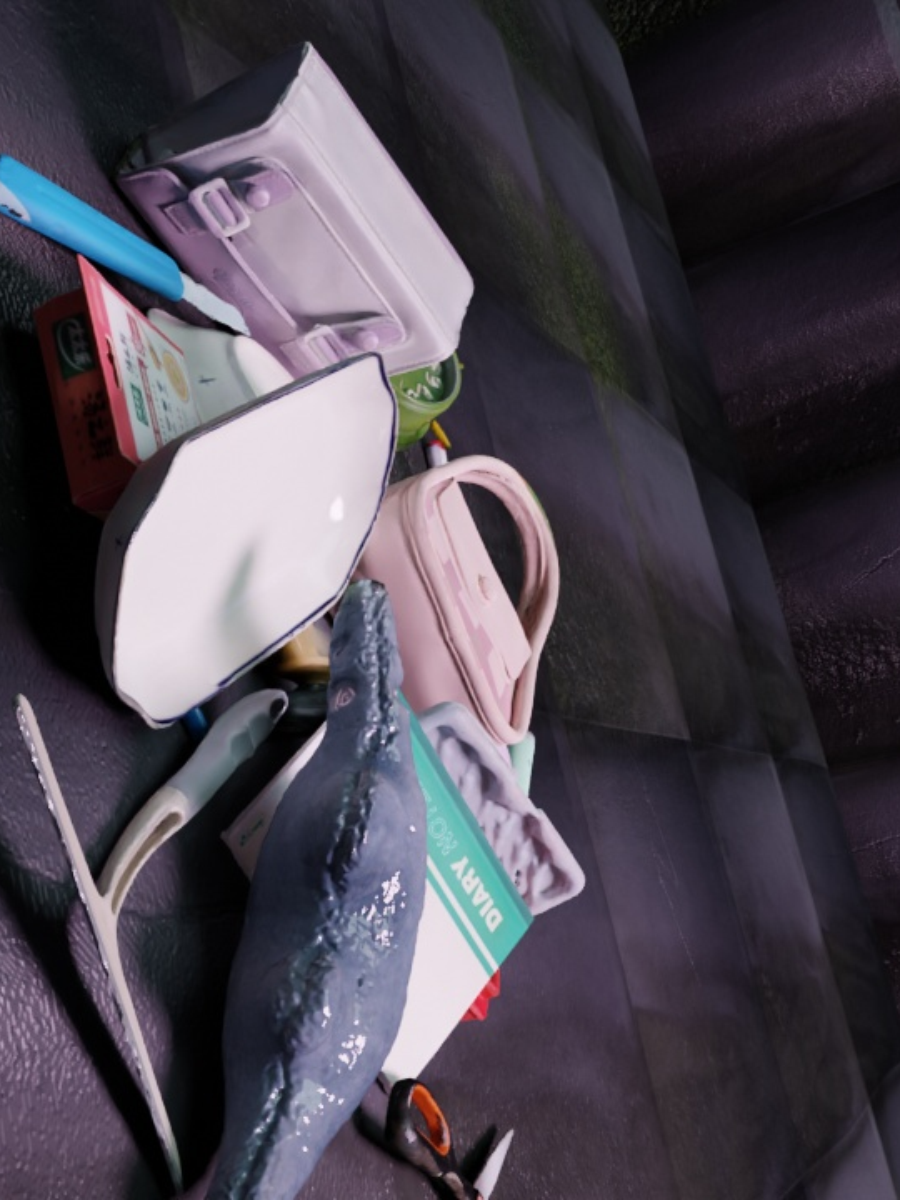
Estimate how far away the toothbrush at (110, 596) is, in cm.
79.9
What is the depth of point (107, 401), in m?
0.77
